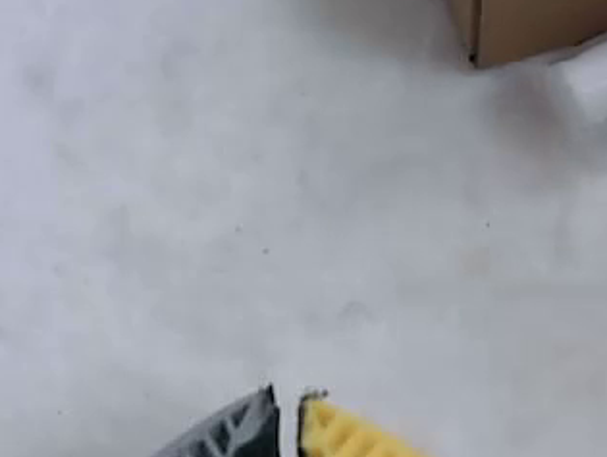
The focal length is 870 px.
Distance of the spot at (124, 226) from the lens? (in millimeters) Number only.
206
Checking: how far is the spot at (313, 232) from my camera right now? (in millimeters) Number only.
196
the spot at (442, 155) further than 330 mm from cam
No
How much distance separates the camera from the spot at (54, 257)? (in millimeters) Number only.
205
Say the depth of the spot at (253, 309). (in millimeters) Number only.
191
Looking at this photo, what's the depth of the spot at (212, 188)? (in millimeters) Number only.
206
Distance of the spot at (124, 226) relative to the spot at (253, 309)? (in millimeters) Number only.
39
